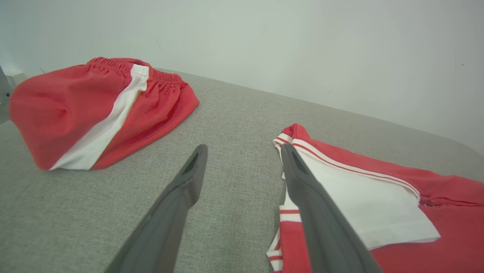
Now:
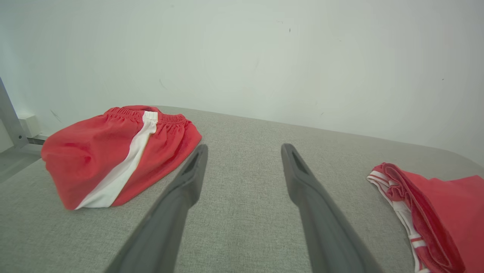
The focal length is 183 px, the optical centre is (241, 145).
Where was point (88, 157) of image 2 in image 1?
[63, 111]
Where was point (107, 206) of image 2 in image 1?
[87, 168]
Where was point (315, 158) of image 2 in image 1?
[323, 135]
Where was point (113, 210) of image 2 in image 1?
[94, 173]
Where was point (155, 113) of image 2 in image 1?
[146, 67]
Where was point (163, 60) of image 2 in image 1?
[161, 17]
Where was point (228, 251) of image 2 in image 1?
[222, 226]
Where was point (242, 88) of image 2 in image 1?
[247, 55]
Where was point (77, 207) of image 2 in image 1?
[52, 167]
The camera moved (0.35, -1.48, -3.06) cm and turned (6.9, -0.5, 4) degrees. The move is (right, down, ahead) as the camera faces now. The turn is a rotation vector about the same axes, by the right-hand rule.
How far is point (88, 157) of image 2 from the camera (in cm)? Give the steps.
Same point in image 1: (63, 111)
Lens distortion: too large to triangulate
Depth by eye ≈ 20.2 cm
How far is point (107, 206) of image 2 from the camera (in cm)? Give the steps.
Same point in image 1: (87, 168)
Lens distortion: too large to triangulate
Depth by eye ≈ 21.1 cm
